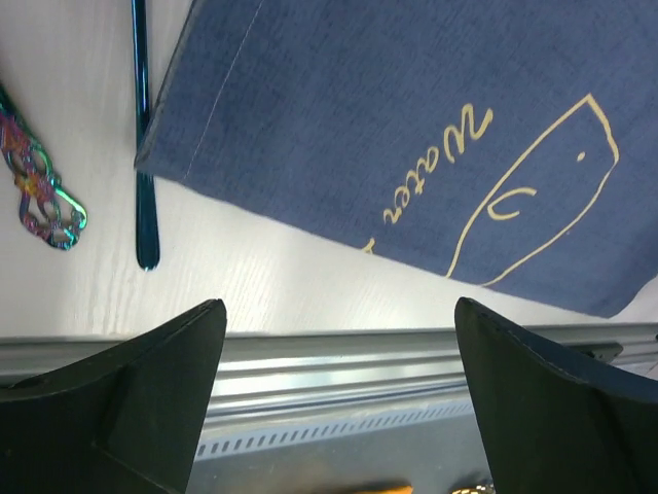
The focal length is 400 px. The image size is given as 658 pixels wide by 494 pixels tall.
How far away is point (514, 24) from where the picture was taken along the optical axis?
0.204 m

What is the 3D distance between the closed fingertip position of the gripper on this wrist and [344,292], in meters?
0.145

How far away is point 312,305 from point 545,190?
0.636 ft

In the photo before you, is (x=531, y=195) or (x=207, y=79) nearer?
(x=207, y=79)

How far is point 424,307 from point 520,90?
0.184m

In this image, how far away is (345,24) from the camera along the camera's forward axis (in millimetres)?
175

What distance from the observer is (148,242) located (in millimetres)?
208

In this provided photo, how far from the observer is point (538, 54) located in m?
0.220

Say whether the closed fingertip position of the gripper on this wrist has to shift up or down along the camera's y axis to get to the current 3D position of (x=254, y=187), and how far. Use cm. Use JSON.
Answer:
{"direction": "up", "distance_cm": 5.0}

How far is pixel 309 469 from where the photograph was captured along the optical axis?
46.6 centimetres

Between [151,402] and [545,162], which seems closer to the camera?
[151,402]

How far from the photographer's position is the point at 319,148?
20.9cm

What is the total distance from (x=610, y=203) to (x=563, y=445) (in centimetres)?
34.0

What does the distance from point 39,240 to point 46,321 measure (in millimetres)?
56

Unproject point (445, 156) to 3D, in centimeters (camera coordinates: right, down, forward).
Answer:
(6.8, -5.5, 24.4)

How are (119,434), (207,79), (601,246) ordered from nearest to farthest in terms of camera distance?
1. (119,434)
2. (207,79)
3. (601,246)

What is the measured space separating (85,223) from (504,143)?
0.243 meters

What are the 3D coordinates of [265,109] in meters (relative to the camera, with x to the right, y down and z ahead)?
(-0.032, -0.064, 0.186)

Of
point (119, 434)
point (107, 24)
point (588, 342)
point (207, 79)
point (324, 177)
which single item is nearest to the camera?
point (119, 434)

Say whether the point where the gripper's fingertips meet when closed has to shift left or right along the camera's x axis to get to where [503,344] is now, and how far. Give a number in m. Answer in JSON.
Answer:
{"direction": "right", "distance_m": 0.042}

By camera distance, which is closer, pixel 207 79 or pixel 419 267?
pixel 207 79

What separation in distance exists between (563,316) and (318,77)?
424 mm

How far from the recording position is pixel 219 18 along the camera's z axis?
0.513 ft

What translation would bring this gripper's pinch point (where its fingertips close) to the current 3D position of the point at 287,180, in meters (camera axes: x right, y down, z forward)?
(-0.026, -0.055, 0.065)

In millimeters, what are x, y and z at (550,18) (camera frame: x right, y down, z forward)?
(114, -121, 209)

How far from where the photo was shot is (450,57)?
0.667ft

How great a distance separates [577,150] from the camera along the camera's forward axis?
28.4 centimetres
